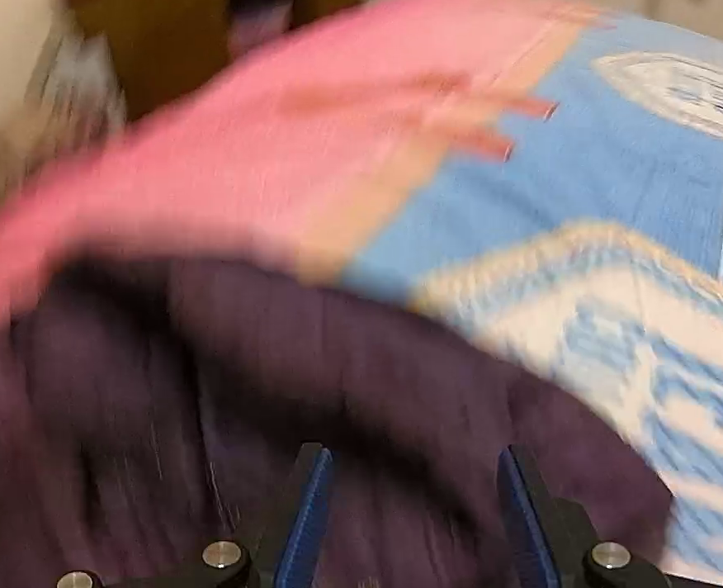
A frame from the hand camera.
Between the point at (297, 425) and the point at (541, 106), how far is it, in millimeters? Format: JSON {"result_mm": 460}
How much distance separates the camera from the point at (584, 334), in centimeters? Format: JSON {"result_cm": 28.3}
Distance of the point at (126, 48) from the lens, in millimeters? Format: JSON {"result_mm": 1274}
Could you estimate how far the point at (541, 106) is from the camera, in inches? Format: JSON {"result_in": 20.2}
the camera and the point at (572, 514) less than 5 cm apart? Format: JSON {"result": false}
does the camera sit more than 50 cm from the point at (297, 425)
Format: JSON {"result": false}
